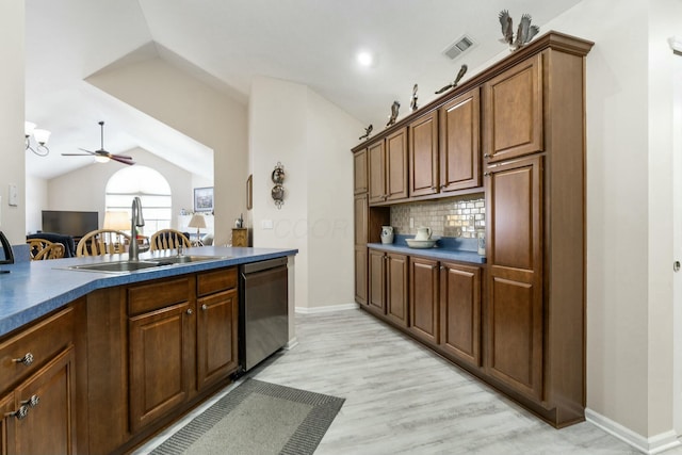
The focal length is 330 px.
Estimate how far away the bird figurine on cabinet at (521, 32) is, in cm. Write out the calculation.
Edges: (500, 30), (539, 30)
Physical size ≈ 23.7 cm
Size in the image = 539 − 500 = 39 px
Distance = focal length × physical size ÷ size in the image = 330 × 23.7 ÷ 39 = 200.5 cm
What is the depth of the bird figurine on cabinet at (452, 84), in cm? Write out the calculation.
Edges: (437, 94), (466, 64)
Physical size ≈ 32.1 cm
Size in the image = √((466 − 437)² + (94 − 64)²) = 42 px
Distance = focal length × physical size ÷ size in the image = 330 × 32.1 ÷ 42 = 252.2 cm
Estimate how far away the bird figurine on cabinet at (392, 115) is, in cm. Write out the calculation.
Edges: (396, 100), (389, 126)
Physical size ≈ 29.2 cm
Size in the image = √((396 − 389)² + (126 − 100)²) = 27 px
Distance = focal length × physical size ÷ size in the image = 330 × 29.2 ÷ 27 = 356.9 cm
